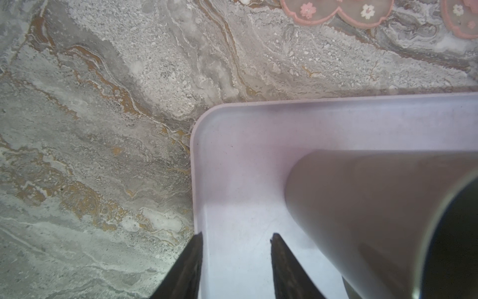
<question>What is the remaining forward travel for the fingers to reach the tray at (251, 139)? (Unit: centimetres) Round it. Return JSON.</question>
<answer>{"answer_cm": 9}</answer>
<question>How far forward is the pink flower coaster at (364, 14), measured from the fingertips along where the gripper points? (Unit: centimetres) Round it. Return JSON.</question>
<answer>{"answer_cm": 15}</answer>
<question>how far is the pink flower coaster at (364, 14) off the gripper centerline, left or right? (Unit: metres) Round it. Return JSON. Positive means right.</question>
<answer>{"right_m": 0.13}</answer>
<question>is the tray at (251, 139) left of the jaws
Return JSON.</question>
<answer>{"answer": false}</answer>
